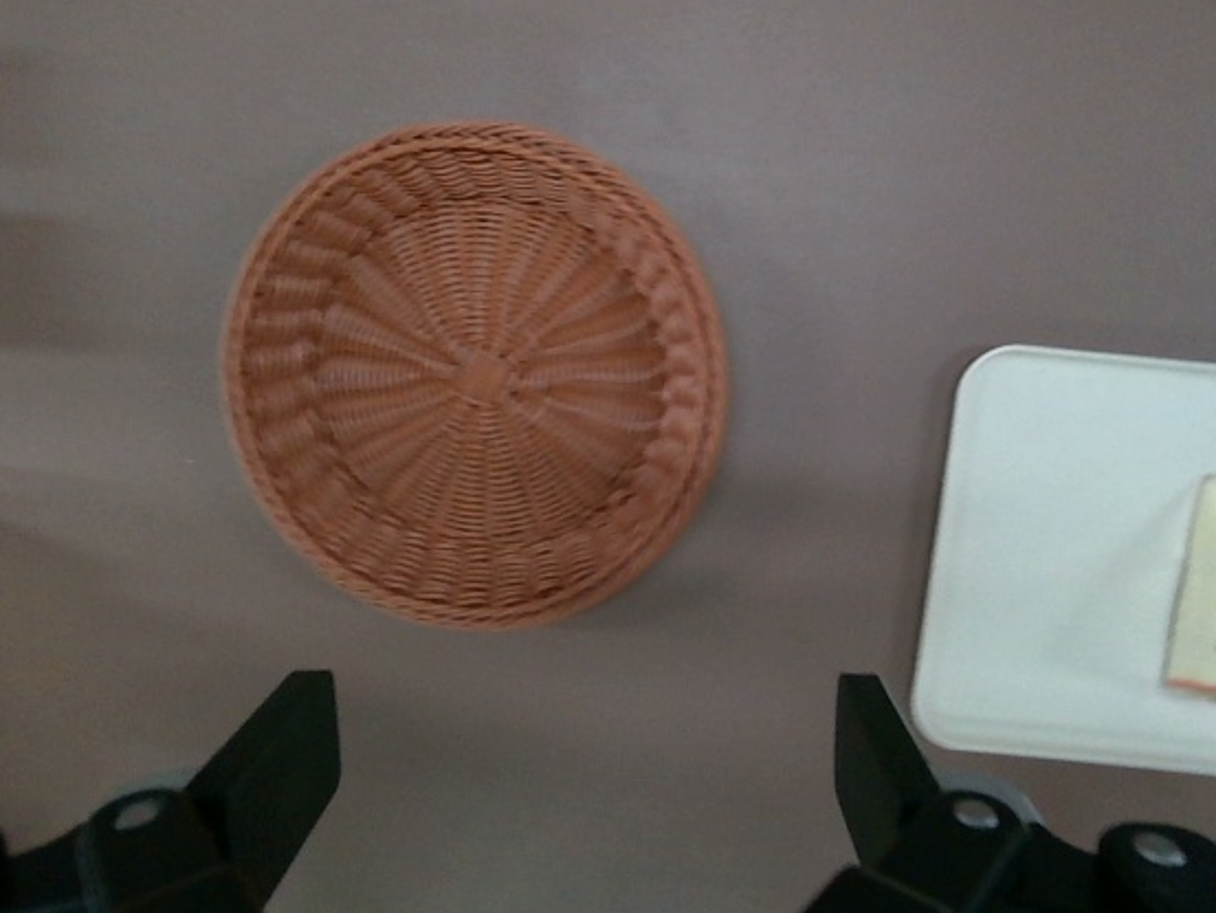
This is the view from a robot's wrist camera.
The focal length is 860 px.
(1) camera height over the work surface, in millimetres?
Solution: 538 mm
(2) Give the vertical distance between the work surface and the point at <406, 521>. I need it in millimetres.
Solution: 16 mm
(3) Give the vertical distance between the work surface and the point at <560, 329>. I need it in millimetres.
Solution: 15 mm
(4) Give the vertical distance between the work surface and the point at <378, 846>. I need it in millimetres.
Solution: 0 mm
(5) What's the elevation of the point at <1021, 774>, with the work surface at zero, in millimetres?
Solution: 0 mm
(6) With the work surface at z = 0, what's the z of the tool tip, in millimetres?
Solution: 383 mm
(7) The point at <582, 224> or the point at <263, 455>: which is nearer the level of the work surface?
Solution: the point at <582, 224>
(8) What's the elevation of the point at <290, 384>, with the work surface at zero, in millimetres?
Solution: 27 mm
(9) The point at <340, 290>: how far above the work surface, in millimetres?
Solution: 15 mm
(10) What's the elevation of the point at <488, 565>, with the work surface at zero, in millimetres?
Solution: 26 mm
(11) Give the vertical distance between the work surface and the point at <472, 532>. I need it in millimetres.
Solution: 16 mm
